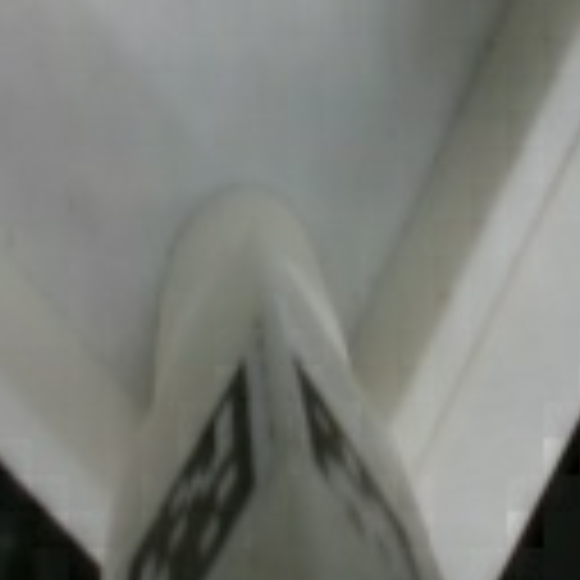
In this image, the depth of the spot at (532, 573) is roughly 16.5 cm.
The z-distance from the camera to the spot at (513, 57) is 13.0 cm.
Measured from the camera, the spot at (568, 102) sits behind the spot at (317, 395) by 3.6 cm.
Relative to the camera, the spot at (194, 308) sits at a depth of 11.8 cm.
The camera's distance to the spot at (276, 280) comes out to 9.3 cm.
